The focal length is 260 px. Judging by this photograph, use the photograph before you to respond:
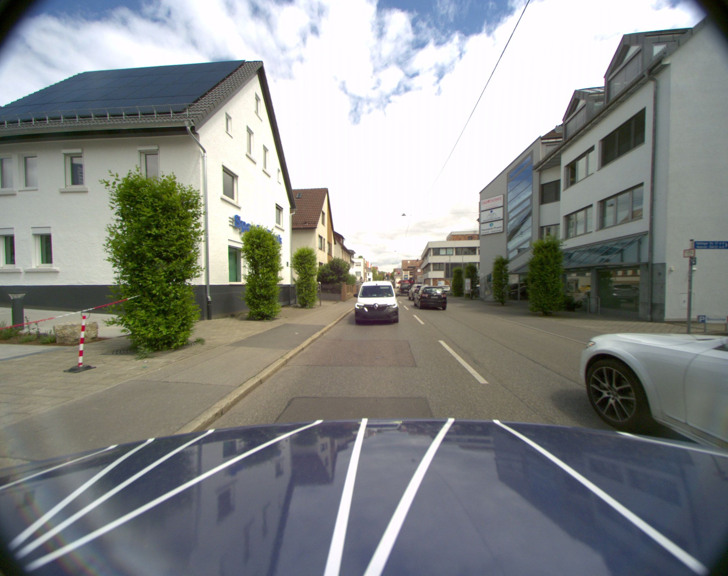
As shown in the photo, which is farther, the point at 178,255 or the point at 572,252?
the point at 572,252

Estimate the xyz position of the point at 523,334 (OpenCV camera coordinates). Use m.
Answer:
(5.52, 1.53, 8.94)

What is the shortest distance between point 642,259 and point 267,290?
15985 mm

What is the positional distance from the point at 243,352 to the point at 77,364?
2.86 meters

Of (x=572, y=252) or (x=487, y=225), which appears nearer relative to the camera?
(x=572, y=252)

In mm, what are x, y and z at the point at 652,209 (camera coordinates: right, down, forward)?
(11915, -3358, 10603)

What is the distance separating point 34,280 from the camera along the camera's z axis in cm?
1001

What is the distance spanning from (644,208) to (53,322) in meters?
23.1

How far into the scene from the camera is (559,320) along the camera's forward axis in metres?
12.0

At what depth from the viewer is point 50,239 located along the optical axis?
32.2 ft

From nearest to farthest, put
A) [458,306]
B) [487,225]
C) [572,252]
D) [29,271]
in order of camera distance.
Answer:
[29,271] < [572,252] < [458,306] < [487,225]

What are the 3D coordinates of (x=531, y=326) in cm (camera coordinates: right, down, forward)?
(677, 147, 1042)

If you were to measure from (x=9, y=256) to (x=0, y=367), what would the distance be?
33.6 ft

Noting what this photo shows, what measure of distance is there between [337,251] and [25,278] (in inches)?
1260

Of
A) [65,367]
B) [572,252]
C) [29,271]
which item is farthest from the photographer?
[572,252]

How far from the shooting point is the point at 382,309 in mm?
10470

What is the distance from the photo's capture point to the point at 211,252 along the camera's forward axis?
10.0 m

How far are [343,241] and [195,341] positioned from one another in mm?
39484

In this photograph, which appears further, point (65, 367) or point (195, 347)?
point (195, 347)

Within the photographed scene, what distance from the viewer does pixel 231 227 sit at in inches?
447

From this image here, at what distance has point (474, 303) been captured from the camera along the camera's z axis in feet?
73.9

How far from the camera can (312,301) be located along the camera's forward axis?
16.0 meters

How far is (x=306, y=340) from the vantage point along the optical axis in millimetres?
7387
